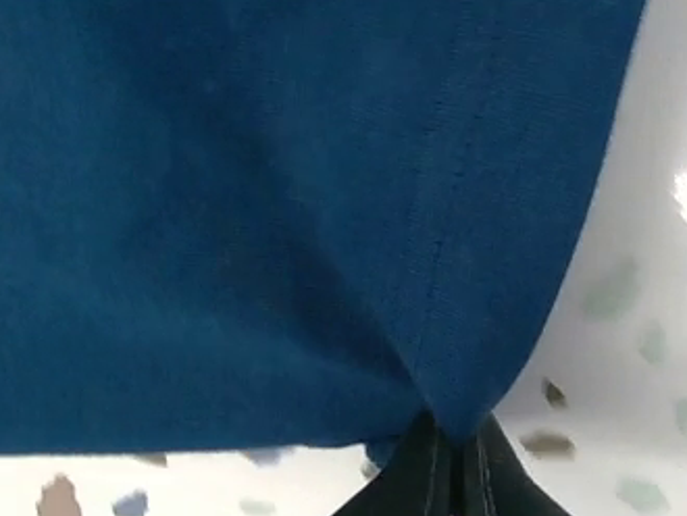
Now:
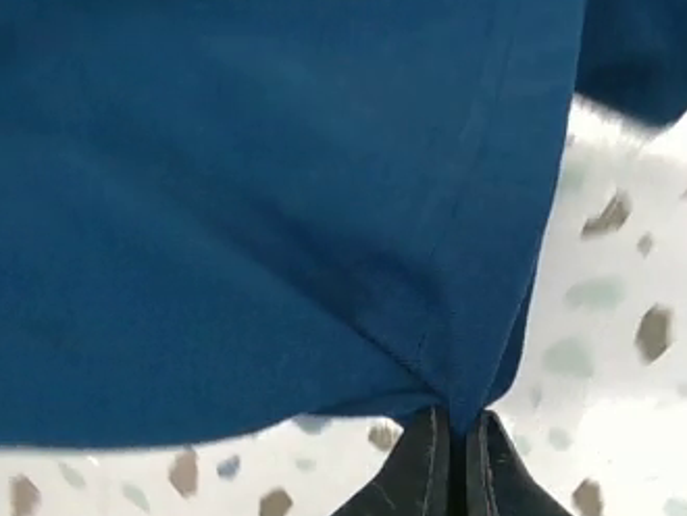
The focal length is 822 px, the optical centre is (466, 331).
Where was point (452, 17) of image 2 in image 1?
out of view
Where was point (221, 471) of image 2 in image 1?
[120, 512]
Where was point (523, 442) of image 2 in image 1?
[654, 492]
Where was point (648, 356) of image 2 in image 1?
out of view
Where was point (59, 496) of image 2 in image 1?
out of view
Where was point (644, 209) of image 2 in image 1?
out of view
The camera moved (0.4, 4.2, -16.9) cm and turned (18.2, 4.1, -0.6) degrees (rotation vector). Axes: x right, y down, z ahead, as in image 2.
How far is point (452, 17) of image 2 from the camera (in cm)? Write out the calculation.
In image 1: out of view, so can't triangulate
Depth by eye ≈ 26.7 cm
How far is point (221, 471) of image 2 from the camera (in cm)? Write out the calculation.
In image 1: (120, 512)
Lens distortion: small
Corrected for the turn = (120, 512) rotated by (-18.2, -4.1, 0.6) degrees = (-10, 826)
Shift in y = 826 - 471 = 355 px
Pixels from centre = 826 - 331 = 495 px
Depth = (focal length * move down - pixels from centre * move ahead) / shift = (822 * 4.2 - 495 * (-16.9)) / 355 = (3452.4 - (-8365.5)) / 355 = 11817.9 / 355 = 33.3 cm
